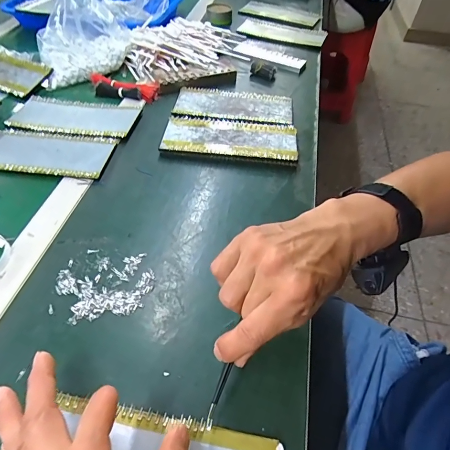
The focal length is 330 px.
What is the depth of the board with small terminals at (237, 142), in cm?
50.5
